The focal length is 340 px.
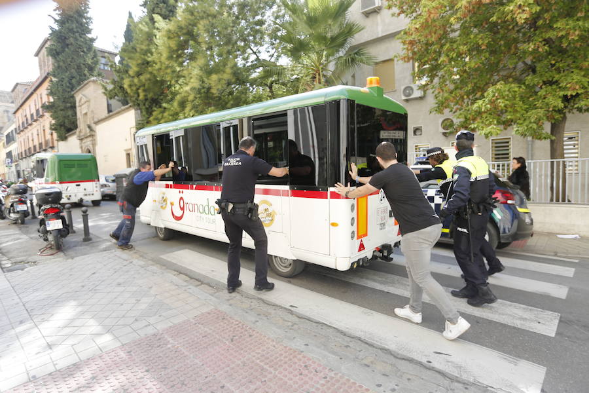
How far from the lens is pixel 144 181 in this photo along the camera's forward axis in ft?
22.8

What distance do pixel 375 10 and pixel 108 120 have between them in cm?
2402

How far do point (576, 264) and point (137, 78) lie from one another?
64.9ft

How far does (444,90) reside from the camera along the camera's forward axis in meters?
9.57

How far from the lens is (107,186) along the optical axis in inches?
734

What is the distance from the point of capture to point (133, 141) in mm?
24953

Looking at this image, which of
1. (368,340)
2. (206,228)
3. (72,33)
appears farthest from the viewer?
(72,33)

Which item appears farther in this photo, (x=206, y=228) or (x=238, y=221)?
(x=206, y=228)

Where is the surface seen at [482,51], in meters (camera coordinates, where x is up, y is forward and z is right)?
(3.68, 8.60, 4.78)

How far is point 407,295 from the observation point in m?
4.42

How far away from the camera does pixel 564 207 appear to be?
8094 millimetres

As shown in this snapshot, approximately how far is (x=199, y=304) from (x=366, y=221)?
2362mm

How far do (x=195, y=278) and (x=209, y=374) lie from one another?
256 cm

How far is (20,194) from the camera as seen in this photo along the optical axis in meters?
11.1

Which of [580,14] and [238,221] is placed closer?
[238,221]

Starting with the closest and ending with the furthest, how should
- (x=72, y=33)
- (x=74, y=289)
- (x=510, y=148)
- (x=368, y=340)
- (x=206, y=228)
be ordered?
1. (x=368, y=340)
2. (x=74, y=289)
3. (x=206, y=228)
4. (x=510, y=148)
5. (x=72, y=33)

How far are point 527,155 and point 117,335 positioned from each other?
1340 centimetres

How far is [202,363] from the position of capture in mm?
2977

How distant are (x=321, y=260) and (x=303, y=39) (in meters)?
8.99

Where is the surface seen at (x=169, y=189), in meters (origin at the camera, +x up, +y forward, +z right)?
(0.15, 7.22, -2.67)

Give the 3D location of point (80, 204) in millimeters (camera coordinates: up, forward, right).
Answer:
(-376, 16906, -10671)

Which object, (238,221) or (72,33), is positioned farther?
(72,33)

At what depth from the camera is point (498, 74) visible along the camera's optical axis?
9.06 meters
